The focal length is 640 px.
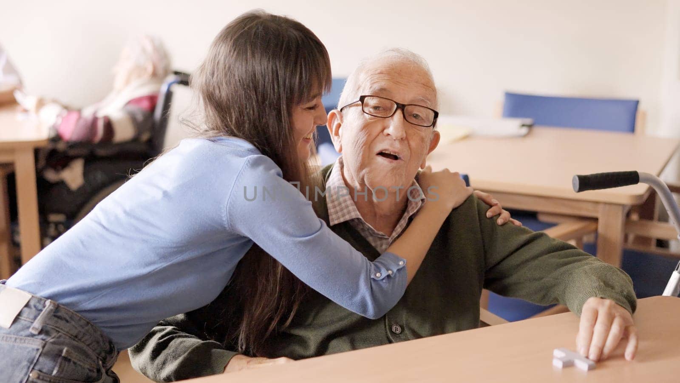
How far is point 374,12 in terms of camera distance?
408 centimetres

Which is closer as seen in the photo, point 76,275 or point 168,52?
point 76,275

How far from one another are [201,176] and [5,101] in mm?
2870

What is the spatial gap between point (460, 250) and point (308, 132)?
428 mm

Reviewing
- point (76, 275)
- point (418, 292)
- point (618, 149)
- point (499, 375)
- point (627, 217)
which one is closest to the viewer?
point (499, 375)

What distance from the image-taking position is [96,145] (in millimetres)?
3256

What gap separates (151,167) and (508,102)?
2.50 m

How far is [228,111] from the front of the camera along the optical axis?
123 centimetres

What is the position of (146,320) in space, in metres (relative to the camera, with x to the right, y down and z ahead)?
(-0.37, 0.24, 1.22)

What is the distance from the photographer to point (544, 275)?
1.36 metres

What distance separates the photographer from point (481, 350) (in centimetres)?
103

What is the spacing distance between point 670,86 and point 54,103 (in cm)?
329

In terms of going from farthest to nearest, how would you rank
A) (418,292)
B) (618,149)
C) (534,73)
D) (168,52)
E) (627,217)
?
1. (168,52)
2. (534,73)
3. (627,217)
4. (618,149)
5. (418,292)

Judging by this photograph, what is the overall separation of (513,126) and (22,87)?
2.66m

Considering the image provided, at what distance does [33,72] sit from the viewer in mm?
4395

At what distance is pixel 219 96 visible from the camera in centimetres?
123

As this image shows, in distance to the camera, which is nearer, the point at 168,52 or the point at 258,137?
the point at 258,137

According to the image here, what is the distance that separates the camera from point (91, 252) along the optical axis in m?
1.18

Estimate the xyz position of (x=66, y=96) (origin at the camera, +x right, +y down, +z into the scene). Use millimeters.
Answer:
(-1891, -658, 4465)

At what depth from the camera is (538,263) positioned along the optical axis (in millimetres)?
1376

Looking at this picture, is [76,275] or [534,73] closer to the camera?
[76,275]

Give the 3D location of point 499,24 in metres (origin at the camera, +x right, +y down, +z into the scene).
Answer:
(0.95, -0.99, 3.84)

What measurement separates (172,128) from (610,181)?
382 centimetres
